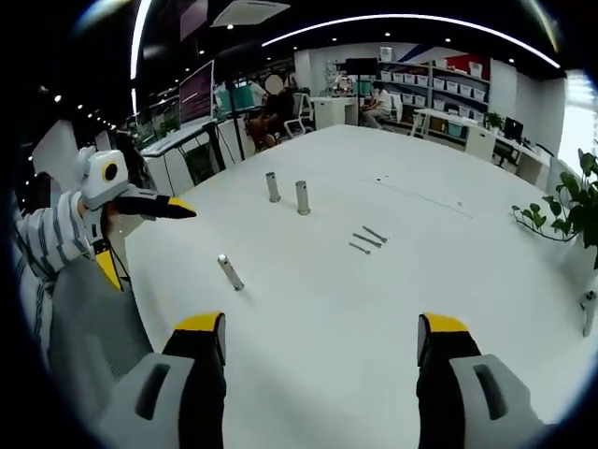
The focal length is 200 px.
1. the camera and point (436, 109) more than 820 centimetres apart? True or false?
false
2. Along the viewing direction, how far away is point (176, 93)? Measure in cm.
338.0 centimetres
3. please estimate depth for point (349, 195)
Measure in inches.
16.7 inches
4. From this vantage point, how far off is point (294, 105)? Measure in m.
2.233 metres
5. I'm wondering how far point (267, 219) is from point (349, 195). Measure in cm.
18.2 centimetres
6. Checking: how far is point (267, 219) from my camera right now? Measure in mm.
383 millimetres
